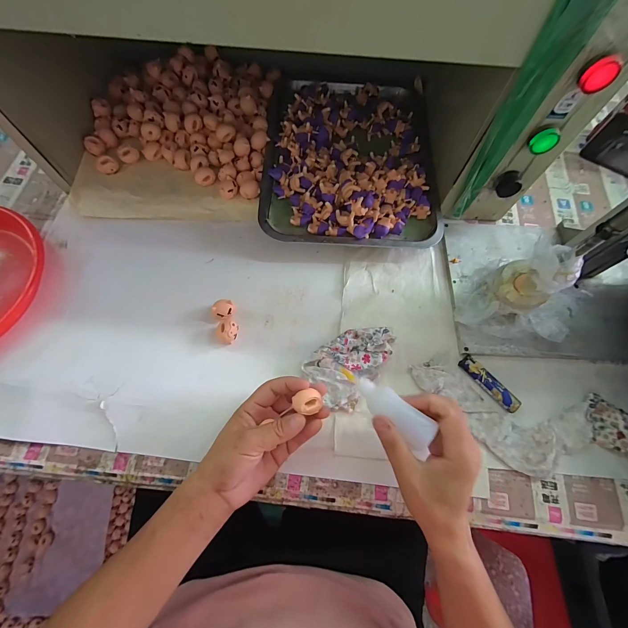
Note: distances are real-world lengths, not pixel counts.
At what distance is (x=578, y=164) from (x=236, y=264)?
60.9 cm

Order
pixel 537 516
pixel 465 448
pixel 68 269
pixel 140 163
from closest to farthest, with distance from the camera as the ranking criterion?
1. pixel 465 448
2. pixel 537 516
3. pixel 68 269
4. pixel 140 163

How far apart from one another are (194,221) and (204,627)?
488 millimetres

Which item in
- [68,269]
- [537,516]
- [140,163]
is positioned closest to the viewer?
[537,516]

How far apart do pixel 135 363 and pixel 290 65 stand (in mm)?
558

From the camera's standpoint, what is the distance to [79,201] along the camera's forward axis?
1.457ft

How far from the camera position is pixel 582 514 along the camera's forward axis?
0.33 metres

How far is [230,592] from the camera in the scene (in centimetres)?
33.6

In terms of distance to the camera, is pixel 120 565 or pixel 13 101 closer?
pixel 120 565

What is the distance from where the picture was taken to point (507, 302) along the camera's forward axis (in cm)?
38.1

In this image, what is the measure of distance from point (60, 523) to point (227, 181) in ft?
3.06

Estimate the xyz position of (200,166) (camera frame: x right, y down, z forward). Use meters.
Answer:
(-0.172, -0.223, 0.456)

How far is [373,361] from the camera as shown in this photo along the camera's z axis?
37.3 cm

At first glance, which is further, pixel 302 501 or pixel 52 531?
pixel 52 531

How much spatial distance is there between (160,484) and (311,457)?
0.17 meters

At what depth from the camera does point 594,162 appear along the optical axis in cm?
52.2

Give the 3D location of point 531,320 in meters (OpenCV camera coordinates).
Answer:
(0.282, 0.008, 0.391)

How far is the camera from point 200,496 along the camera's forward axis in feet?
0.90

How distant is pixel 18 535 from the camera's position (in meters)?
0.73

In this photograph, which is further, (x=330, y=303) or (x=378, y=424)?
(x=330, y=303)

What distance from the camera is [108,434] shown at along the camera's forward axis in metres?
0.34

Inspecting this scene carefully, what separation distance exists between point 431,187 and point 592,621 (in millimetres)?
652

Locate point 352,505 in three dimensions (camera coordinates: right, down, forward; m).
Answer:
(0.042, 0.211, 0.332)
